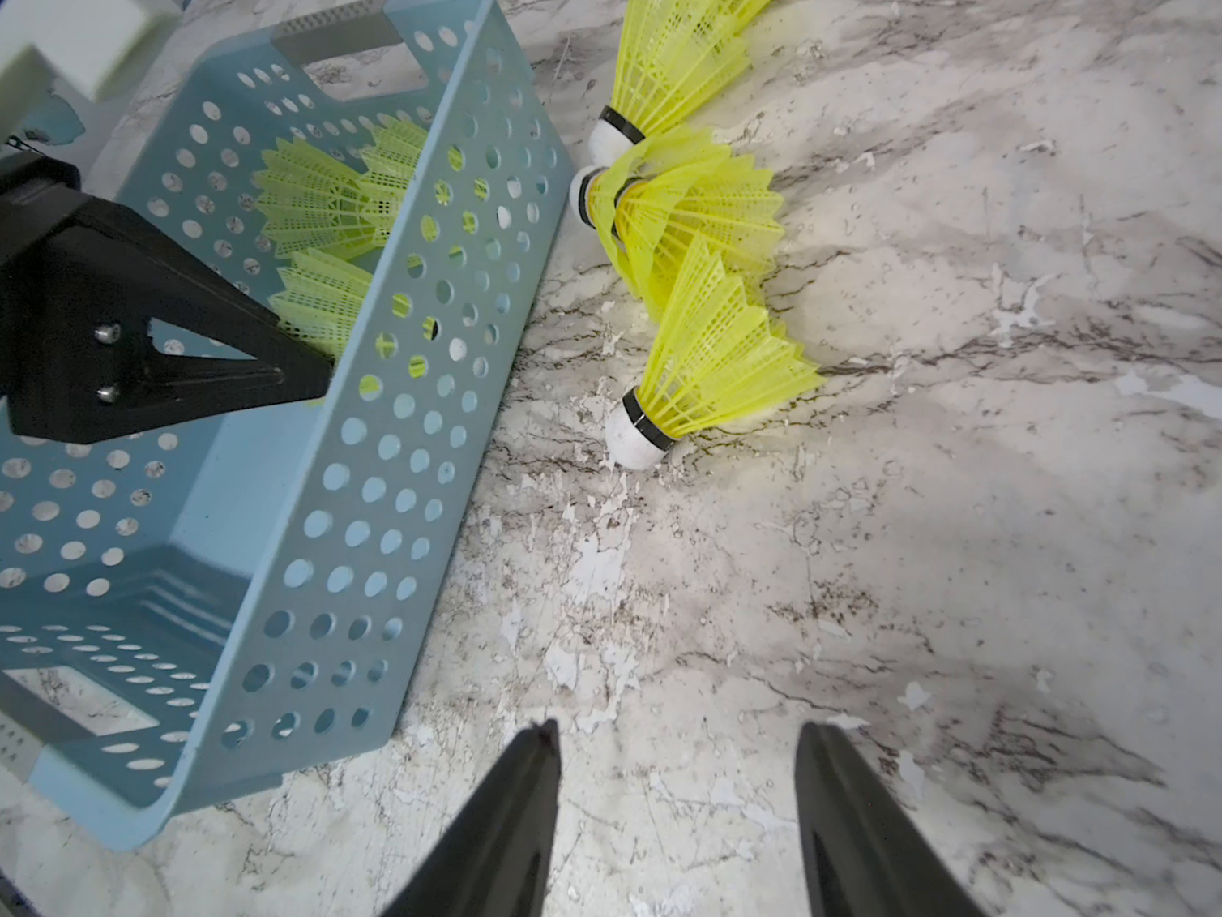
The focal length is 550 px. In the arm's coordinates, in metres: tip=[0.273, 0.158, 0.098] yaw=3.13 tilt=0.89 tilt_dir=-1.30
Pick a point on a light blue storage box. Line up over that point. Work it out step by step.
Light blue storage box: pixel (217, 562)
Where the gripper would land: (757, 729)
Gap right in the image ≈ -0.273 m
Gap up in the image ≈ 0.065 m
Image right, in the arm's axes = (cos(yaw), sin(yaw)) = (cos(3.13), sin(3.13)) = (-1.000, 0.012)
Image up, in the arm's axes = (-sin(yaw), cos(yaw)) = (-0.012, -1.000)
Move = gap right × image right + gap up × image up = -0.273 × (-1.000, 0.012) + 0.065 × (-0.012, -1.000) = (0.272, -0.068) m
Target = tip + move = (0.273, 0.158) + (0.272, -0.068) = (0.545, 0.090) m
Distance to move = √(0.272² + (-0.068)²) = 0.280 m
Lined up before the move (within 0.02 m)? 0.280 ≥ 0.02, so no
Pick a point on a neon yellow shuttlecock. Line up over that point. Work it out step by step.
Neon yellow shuttlecock: pixel (725, 366)
Where the gripper would land: (757, 729)
Gap right in the image ≈ 0.004 m
Gap up in the image ≈ 0.100 m
Image right, in the arm's axes = (cos(yaw), sin(yaw)) = (cos(3.13), sin(3.13)) = (-1.000, 0.012)
Image up, in the arm's axes = (-sin(yaw), cos(yaw)) = (-0.012, -1.000)
Move = gap right × image right + gap up × image up = 0.004 × (-1.000, 0.012) + 0.100 × (-0.012, -1.000) = (-0.005, -0.100) m
Target = tip + move = (0.273, 0.158) + (-0.005, -0.100) = (0.268, 0.058) m
Distance to move = √((-0.005)² + (-0.100)²) = 0.100 m
Lined up before the move (within 0.02 m)? 0.100 ≥ 0.02, so no
